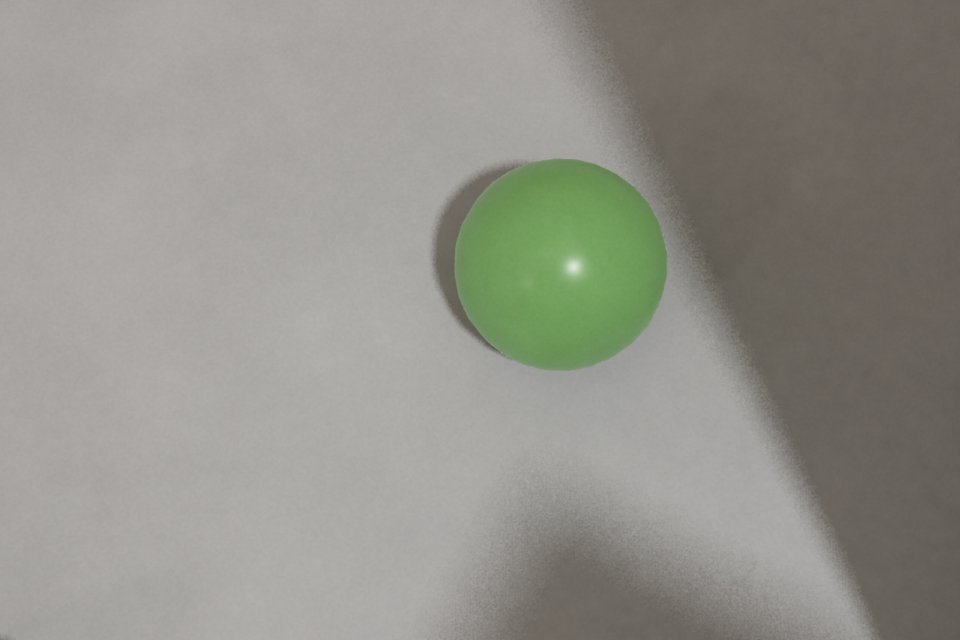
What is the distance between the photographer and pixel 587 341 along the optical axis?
0.244 meters

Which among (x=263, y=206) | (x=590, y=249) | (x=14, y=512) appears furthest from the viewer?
(x=263, y=206)

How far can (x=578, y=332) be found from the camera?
0.795ft

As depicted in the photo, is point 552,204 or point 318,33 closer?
point 552,204

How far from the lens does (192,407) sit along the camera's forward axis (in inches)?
10.55

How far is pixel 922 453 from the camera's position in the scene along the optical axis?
266mm

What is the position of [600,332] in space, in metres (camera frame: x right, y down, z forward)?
(0.021, 0.002, 0.243)

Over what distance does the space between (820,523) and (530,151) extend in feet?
0.315

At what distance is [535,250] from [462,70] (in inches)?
2.82

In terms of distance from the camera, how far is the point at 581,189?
24.2 centimetres

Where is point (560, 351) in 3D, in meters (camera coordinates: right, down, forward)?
(0.014, 0.006, 0.246)

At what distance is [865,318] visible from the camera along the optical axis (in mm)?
275

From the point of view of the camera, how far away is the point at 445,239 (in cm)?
28.1

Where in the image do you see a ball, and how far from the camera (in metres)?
(560, 264), 0.238 metres

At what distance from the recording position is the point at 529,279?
0.239 meters

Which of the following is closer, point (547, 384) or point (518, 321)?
point (518, 321)

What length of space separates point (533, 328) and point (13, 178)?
11.9 cm

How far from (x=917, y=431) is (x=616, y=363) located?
6.0cm
